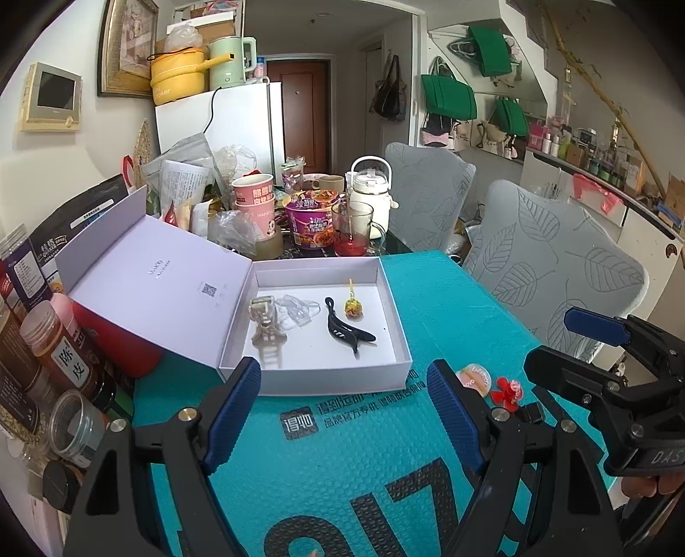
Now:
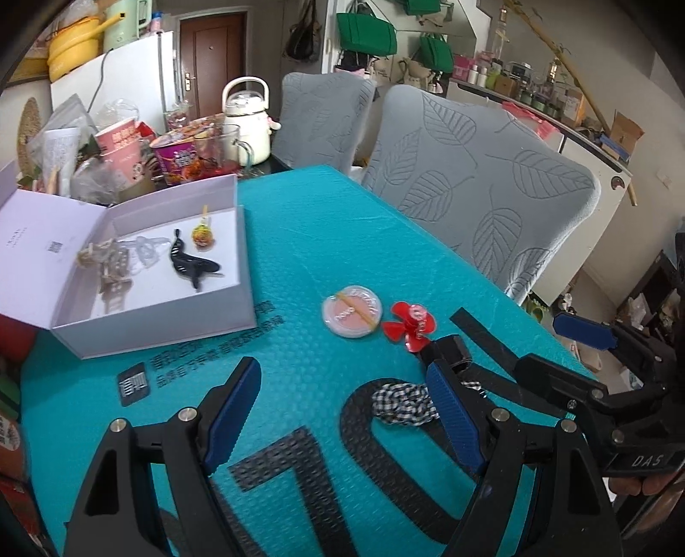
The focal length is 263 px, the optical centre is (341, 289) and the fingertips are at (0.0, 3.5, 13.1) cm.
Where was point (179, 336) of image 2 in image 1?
[343, 390]
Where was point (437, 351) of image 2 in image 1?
[526, 413]
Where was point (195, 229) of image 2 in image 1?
[348, 301]
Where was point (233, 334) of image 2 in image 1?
[389, 392]
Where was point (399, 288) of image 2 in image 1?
[500, 366]
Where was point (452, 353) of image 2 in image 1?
[535, 415]
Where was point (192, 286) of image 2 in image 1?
[352, 352]
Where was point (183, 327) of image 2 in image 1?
[349, 385]
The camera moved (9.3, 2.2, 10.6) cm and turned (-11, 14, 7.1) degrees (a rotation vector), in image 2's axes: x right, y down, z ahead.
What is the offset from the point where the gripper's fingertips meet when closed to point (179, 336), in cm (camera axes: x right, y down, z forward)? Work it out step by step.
Match in image 1: (343, 390)
Lens distortion: too large to triangulate
Estimated depth ≈ 20.8 cm
Right of the camera ≈ -15.0 cm
Down from the camera ≈ 4.3 cm
From the fingertips = (right, down, depth) - fingertips = (-15.0, 4.3, 20.8) - (0.0, 3.5, 13.1) = (-15.0, 0.8, 7.7) cm
Would the fingertips close on that exact spot? no
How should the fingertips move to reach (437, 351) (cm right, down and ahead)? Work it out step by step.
Match in image 1: (526, 413)
Lens distortion: too large to triangulate
Estimated depth ≈ 19.1 cm
Right of the camera ≈ 7.5 cm
Down from the camera ≈ 4.8 cm
From the fingertips = (right, down, depth) - fingertips = (7.5, 4.8, 19.1) - (0.0, 3.5, 13.1) = (7.5, 1.3, 6.0) cm
Would the fingertips close on that exact spot? no
